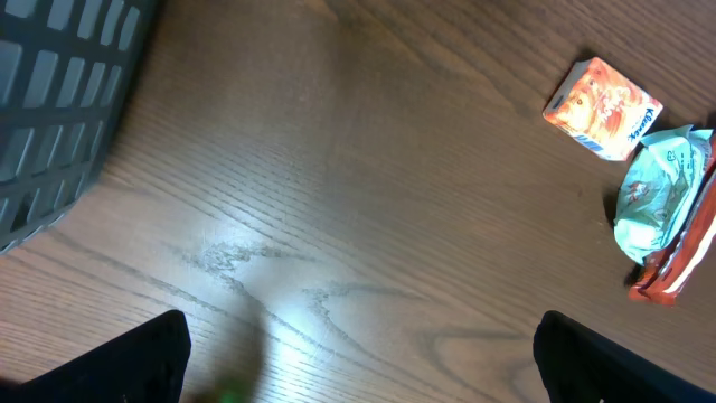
Getting the TCP in line with the orange box located at (602, 110) takes 19.0 cm to the right and 1.2 cm up.
Compared with the fingertips, the teal packet located at (667, 171) sits off to the side by 25.4 cm to the right.
Depth-wise, along the approach, the teal packet located at (667, 171) lies in front of the fingers by 20.8 cm.
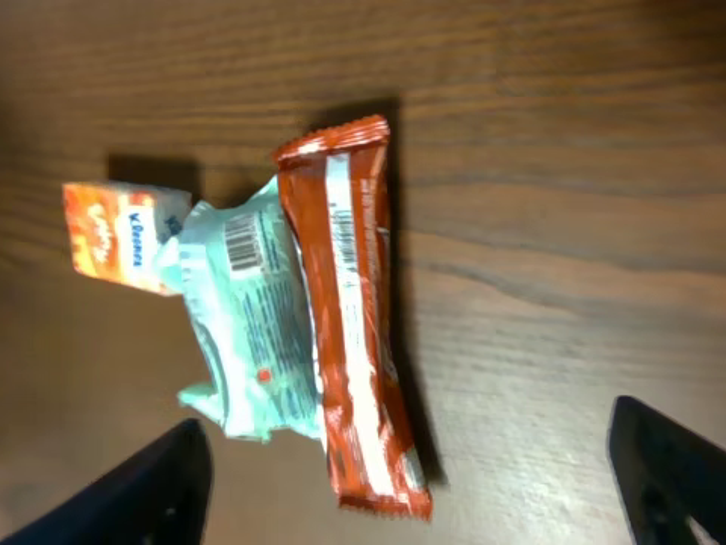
Getting the TCP in line with the red snack bar located at (333, 161) takes 2.5 cm to the left and 3.0 cm up.
Compared with the fingertips, the orange box located at (124, 217) sits off to the side by 13.2 cm to the left.
Depth-wise, along the approach, the red snack bar located at (333, 161) lies in front of the fingers by 12.3 cm.
